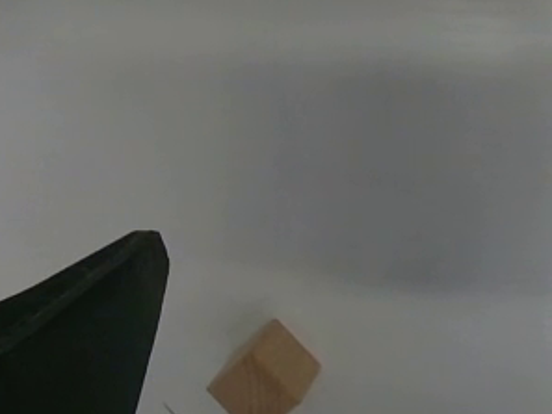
Q: What's the spatial distance between point [526, 403] and point [145, 210], in millimeters? Just the number.
A: 182
Q: Range to point [393, 292], in millimeters? Just the number.
A: 304
Q: distance from camera to point [145, 210], in millimeters? Just the number.
A: 332
Q: Is it point [526, 403] or point [67, 348] that's closer to the camera?
A: point [67, 348]
Q: Which one is closer to the lens, point [413, 236] or point [21, 370], in this image?
A: point [21, 370]
Q: what depth is point [435, 312] at
[millimeters] Just the number.
A: 300
